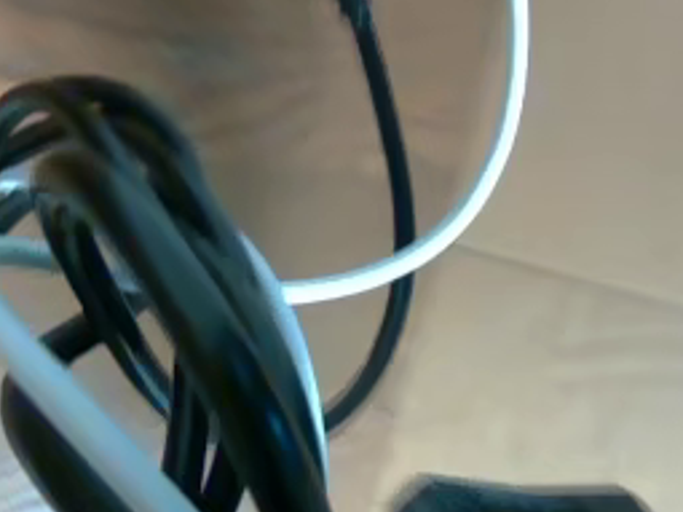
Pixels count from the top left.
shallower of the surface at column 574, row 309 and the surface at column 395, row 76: the surface at column 395, row 76
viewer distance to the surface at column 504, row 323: 87.9 centimetres
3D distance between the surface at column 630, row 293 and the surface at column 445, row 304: 18.0 centimetres
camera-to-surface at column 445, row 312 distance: 90.0 centimetres
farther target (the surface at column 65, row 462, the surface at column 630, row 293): the surface at column 630, row 293
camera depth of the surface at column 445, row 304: 89.9 centimetres
